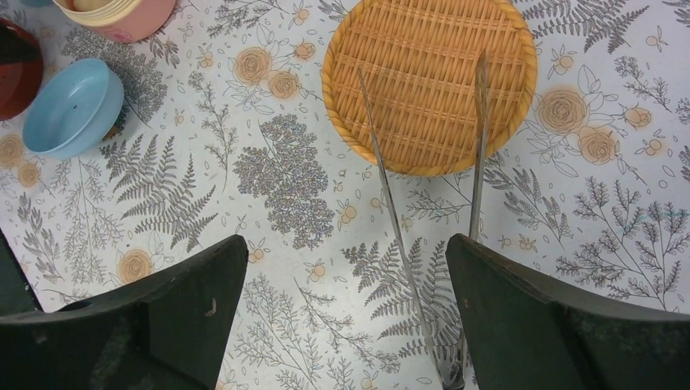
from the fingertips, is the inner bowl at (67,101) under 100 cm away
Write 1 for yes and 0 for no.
1
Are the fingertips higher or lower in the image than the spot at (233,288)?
higher
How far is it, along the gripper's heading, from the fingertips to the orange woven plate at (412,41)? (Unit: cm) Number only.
22.9
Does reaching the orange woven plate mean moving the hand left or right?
right
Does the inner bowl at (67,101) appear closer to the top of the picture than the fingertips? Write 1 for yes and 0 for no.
1
